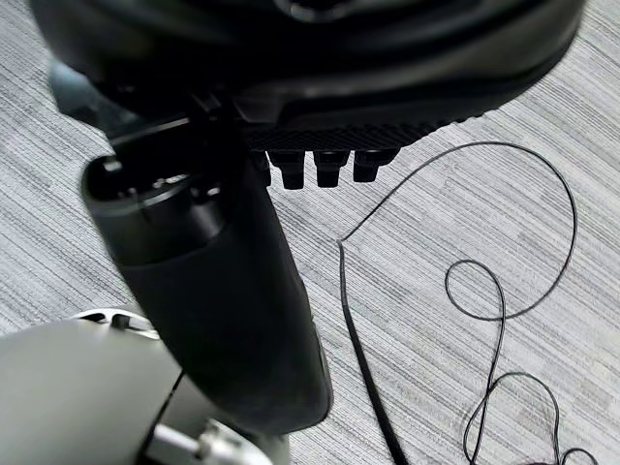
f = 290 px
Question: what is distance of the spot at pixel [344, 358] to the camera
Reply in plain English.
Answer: The range from the camera to the spot at pixel [344, 358] is 62.4 centimeters.

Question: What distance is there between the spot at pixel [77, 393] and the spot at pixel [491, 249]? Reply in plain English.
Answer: The distance separating the spot at pixel [77, 393] and the spot at pixel [491, 249] is roughly 75.1 centimeters.

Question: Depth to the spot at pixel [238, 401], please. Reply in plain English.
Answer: The camera is separated from the spot at pixel [238, 401] by 7.0 centimeters.

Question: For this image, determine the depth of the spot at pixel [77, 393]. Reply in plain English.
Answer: In this image, the depth of the spot at pixel [77, 393] is roughly 12.7 centimeters.

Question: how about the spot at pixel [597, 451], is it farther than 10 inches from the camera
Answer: yep

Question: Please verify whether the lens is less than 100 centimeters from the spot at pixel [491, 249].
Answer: yep

